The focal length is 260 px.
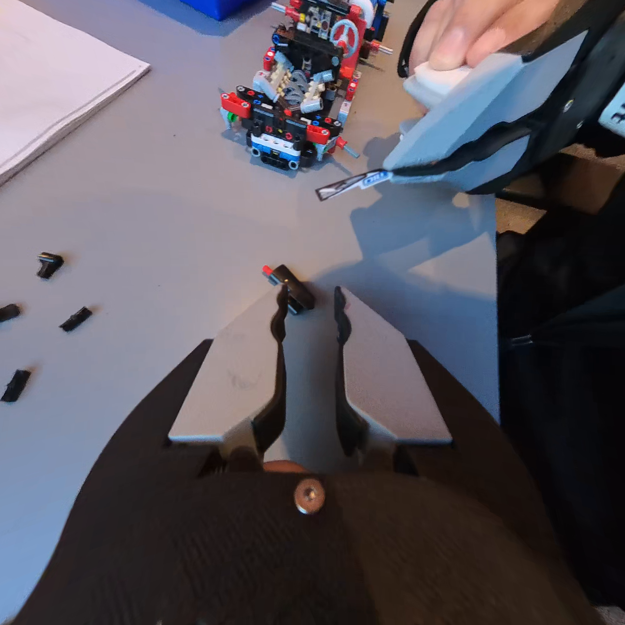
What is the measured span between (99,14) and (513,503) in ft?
1.458

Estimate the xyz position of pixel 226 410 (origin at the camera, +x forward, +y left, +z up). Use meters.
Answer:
(0.070, 0.023, -0.026)

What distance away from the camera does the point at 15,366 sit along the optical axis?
0.141 meters

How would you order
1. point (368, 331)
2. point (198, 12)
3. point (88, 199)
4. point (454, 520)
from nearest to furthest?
1. point (454, 520)
2. point (368, 331)
3. point (88, 199)
4. point (198, 12)

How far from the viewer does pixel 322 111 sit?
0.236 meters

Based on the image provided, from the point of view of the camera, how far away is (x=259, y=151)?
0.212m

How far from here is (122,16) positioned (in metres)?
0.252

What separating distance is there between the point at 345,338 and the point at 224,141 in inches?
8.39

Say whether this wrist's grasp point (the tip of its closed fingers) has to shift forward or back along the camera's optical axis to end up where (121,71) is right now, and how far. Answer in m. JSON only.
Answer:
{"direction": "forward", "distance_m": 0.071}

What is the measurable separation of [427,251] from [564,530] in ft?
0.717

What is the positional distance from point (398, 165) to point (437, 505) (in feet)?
0.413

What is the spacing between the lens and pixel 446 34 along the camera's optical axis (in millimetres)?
128

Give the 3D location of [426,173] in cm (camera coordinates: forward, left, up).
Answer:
(12.4, -5.4, 6.6)

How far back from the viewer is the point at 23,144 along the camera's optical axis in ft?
0.597

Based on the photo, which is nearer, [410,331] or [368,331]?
[368,331]

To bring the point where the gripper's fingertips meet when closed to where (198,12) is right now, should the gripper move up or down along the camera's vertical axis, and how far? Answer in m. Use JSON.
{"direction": "up", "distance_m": 0.300}

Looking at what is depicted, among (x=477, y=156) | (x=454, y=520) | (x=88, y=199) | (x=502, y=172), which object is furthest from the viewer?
(x=88, y=199)

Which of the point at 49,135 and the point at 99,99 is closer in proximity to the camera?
the point at 49,135

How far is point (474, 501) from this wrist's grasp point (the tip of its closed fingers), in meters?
0.118

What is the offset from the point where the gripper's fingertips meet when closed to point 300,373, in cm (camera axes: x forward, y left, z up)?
(1.5, 0.8, -5.4)

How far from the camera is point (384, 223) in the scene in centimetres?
22.2

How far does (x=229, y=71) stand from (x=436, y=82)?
0.221 m

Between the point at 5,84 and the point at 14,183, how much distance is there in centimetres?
9.4

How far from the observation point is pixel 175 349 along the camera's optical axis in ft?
0.519

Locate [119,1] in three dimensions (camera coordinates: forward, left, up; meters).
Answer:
(0.259, 0.190, 0.307)

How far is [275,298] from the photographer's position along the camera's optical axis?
118 mm
